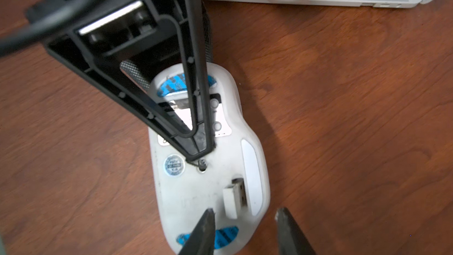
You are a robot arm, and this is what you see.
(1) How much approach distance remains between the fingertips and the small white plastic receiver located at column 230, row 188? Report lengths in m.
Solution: 0.008 metres
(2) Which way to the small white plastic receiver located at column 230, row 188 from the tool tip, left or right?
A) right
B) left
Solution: B
